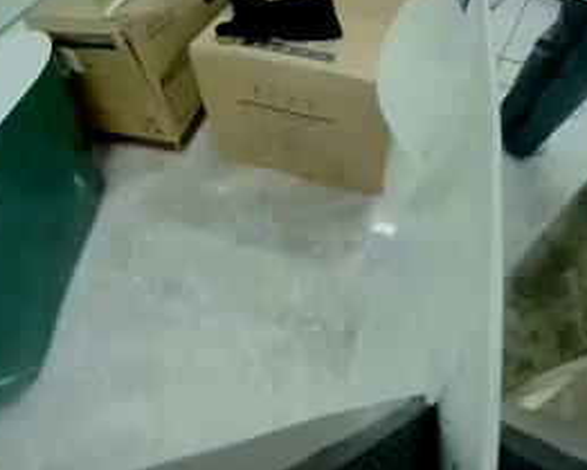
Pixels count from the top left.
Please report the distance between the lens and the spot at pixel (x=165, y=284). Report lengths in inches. It's 46.3 inches away.
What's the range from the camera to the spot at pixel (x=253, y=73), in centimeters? Roughly 97.7 centimeters from the viewpoint.
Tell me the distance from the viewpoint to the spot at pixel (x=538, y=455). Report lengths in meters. I'd estimate 0.055 meters.
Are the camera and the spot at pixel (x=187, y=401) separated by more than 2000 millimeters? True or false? false
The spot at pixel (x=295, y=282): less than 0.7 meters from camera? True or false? false
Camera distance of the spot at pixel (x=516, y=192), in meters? Its depth is about 1.167 meters.
